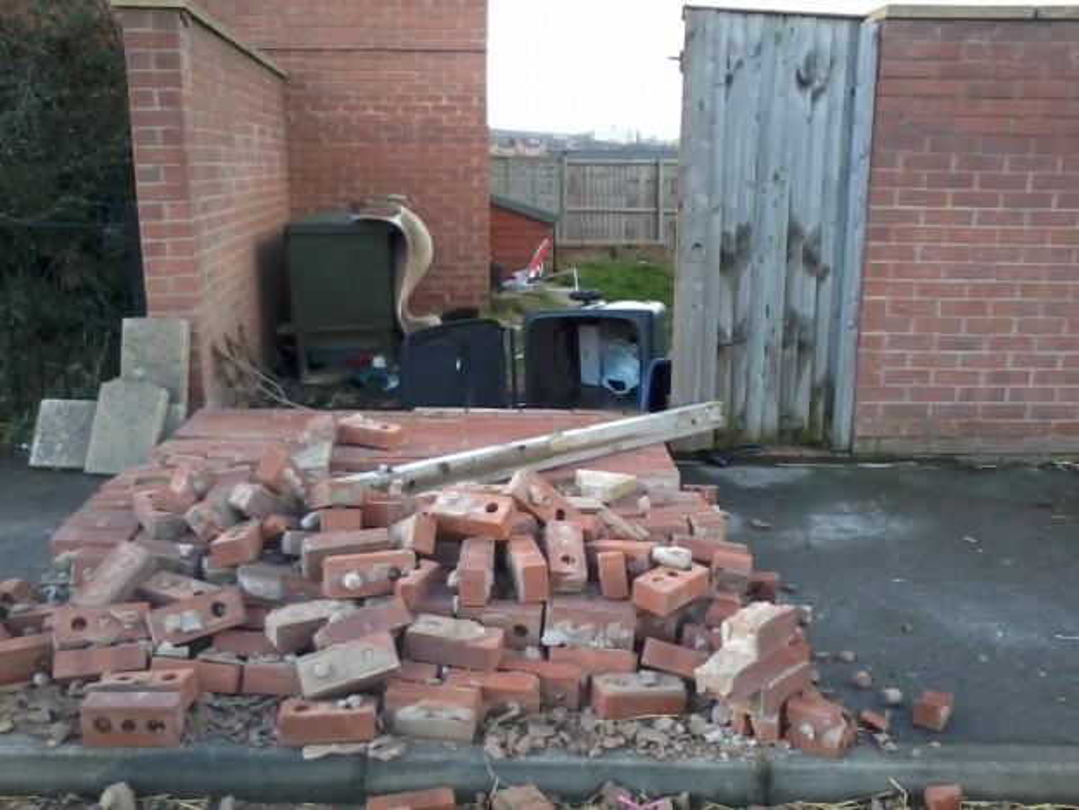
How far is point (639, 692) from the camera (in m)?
3.201
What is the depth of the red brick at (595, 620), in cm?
337.1
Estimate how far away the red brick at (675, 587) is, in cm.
339.8
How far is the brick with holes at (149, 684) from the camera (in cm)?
316.6
